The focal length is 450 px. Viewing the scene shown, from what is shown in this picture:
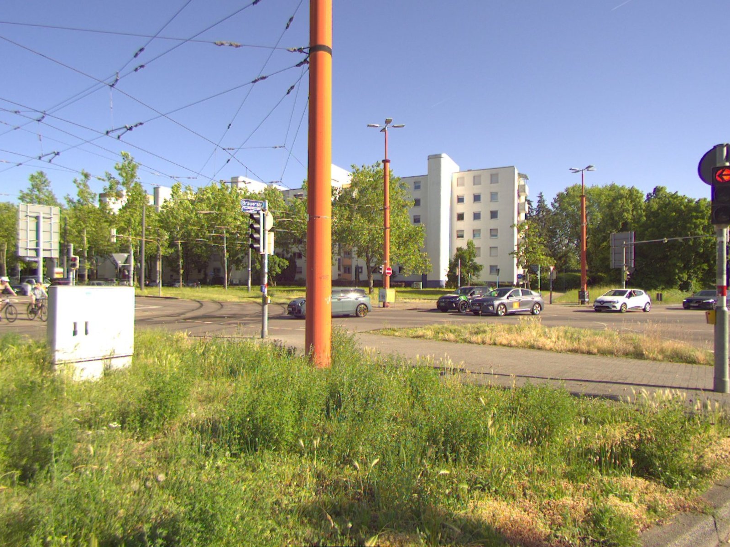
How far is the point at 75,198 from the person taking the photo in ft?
160

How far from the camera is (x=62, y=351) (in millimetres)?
6333

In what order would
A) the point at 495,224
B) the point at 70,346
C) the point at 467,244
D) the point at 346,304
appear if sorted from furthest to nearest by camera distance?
the point at 495,224, the point at 467,244, the point at 346,304, the point at 70,346

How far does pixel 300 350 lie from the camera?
8010 mm

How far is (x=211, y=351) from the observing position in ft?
25.3

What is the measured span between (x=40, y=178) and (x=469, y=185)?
60032 millimetres

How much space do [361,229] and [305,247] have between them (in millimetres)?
43862

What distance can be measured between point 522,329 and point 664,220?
58.1 meters

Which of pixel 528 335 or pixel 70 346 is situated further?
pixel 528 335

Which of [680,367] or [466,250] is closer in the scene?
[680,367]

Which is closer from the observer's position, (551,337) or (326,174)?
(326,174)

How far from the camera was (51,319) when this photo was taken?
6.22 meters

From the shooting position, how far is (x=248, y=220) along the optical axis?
12.6 metres

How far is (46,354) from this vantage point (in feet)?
20.4

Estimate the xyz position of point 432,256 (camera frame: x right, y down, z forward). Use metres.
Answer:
(10.55, -2.51, 71.49)

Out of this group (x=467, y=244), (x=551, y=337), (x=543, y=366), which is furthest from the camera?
(x=467, y=244)

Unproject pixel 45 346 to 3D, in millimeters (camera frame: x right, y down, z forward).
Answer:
(-4672, 1024, 6350)

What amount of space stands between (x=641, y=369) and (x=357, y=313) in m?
15.0

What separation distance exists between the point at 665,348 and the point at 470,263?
50659 millimetres

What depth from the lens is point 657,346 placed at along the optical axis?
10.1 metres

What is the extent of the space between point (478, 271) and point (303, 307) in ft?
222

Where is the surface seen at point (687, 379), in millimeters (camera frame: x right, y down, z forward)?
(5082, 1611, 7350)

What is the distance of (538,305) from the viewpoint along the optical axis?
25.2m
